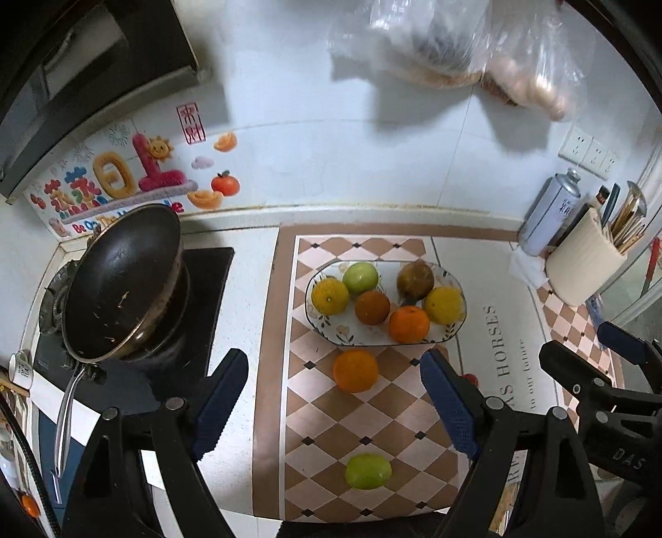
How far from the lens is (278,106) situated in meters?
0.322

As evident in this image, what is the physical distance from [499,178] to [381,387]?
0.474 m

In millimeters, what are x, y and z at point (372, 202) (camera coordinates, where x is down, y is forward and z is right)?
(-162, 502, 85)

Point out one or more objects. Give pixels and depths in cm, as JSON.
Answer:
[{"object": "pan", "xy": [120, 282], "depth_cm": 38.0}]

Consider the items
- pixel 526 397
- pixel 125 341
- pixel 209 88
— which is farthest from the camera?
pixel 526 397

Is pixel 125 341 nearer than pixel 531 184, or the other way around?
pixel 125 341

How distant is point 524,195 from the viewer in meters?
0.444

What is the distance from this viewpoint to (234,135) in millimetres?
359

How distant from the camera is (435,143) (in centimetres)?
37.4

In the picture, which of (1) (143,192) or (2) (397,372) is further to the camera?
(1) (143,192)

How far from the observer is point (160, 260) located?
389 millimetres

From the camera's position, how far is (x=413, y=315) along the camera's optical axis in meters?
0.353

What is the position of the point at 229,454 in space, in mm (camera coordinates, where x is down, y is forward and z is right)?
(260, 292, -154)

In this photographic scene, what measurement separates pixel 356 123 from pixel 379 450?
501 millimetres

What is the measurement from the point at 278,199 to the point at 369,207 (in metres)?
0.188

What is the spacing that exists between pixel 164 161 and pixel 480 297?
0.679m

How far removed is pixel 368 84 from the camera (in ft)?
0.957

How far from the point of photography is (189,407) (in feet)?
0.226
